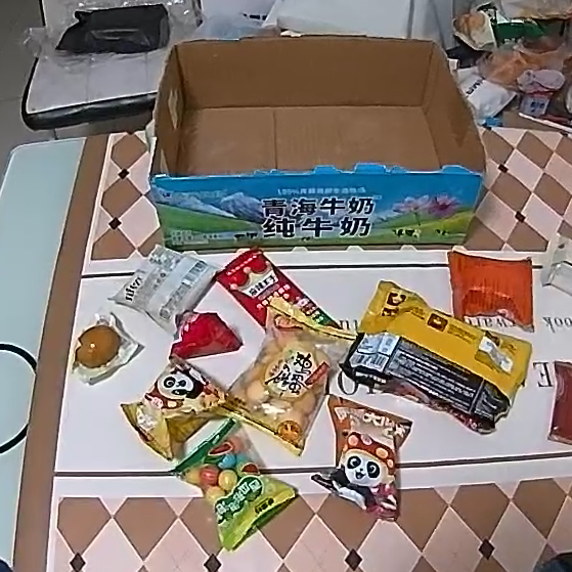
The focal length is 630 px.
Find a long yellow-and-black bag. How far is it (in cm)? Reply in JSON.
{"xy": [440, 359], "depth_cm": 57.1}
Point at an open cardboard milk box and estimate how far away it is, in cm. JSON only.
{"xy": [317, 139], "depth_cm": 72.5}
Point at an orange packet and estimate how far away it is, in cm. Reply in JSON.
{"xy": [491, 288], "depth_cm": 62.8}
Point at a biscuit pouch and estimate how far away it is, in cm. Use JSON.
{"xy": [287, 380], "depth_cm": 57.9}
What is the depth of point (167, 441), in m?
0.55
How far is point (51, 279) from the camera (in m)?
0.64
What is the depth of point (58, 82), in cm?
125.1
